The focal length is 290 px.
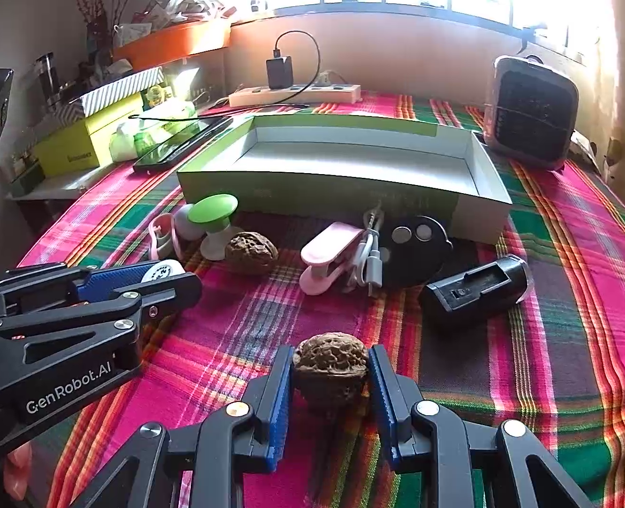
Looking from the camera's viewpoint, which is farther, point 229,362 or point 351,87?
point 351,87

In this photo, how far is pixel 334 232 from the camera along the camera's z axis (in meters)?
0.162

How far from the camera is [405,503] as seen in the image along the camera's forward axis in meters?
0.075

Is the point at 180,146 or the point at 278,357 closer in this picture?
the point at 278,357

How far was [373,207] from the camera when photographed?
0.608 ft

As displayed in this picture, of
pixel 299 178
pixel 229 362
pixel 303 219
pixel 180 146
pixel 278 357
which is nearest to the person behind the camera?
pixel 278 357

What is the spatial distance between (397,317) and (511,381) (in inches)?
2.71

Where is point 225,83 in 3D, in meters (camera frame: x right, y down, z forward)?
(-0.229, -0.449, 0.649)

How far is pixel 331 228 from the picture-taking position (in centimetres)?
16.5

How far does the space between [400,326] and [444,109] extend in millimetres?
498

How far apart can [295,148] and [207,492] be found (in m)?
0.308

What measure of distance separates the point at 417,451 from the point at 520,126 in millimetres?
358

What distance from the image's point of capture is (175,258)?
0.189m

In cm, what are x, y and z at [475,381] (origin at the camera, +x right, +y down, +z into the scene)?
(7.5, 5.7, 11.0)

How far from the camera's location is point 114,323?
0.262 feet

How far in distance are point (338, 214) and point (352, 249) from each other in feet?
0.150

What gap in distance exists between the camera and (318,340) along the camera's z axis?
109 millimetres

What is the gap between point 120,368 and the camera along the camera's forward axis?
0.069 m

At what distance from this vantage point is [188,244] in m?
0.200

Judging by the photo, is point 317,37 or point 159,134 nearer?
point 159,134

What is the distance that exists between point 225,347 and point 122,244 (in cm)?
15.1

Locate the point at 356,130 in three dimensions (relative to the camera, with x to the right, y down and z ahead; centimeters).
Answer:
(4.6, -13.3, 29.1)

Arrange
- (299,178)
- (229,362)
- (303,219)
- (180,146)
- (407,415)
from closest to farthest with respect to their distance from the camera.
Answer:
1. (407,415)
2. (229,362)
3. (299,178)
4. (303,219)
5. (180,146)
